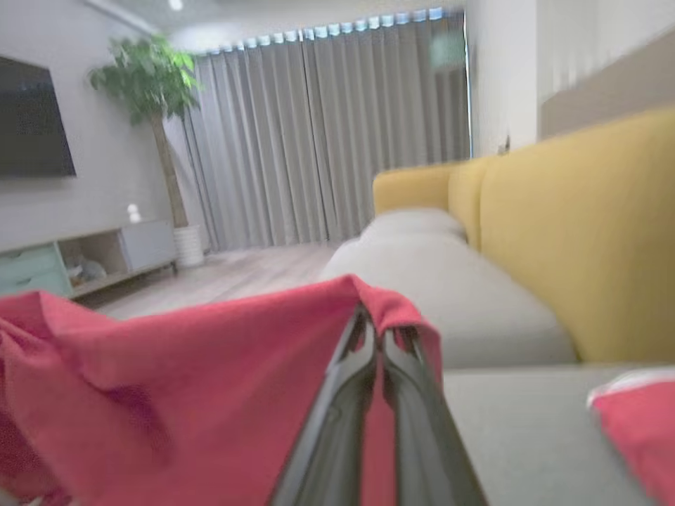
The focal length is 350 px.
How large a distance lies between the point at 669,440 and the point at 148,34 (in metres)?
4.398

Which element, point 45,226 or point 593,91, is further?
point 45,226

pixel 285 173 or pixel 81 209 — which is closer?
pixel 81 209

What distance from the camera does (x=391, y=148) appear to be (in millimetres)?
3537

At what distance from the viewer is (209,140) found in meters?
3.894

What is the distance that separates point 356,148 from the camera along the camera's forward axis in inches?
142.00

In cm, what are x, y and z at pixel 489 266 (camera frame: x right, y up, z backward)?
(40.7, -3.6, -89.2)

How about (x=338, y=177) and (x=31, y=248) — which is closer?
(x=31, y=248)

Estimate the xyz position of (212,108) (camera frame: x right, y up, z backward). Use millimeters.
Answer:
(-1264, 1474, -3820)

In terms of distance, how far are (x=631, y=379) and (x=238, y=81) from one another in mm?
4091

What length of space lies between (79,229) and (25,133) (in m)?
0.653

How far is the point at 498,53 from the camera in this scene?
2139 mm

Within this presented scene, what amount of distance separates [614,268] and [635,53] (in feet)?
2.514

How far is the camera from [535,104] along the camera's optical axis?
60.72 inches

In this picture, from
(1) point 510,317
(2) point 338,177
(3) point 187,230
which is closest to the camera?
(1) point 510,317

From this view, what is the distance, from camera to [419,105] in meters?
3.404

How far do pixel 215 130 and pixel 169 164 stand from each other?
0.776 meters

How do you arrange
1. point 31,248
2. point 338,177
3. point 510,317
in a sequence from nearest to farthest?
point 510,317 → point 31,248 → point 338,177

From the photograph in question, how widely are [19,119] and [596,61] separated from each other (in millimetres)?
3099

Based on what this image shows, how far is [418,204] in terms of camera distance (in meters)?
2.736

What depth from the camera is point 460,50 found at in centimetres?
278.9

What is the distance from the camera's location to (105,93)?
2970 mm

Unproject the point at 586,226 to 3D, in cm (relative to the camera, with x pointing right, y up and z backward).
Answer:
(41.9, 4.6, -54.2)
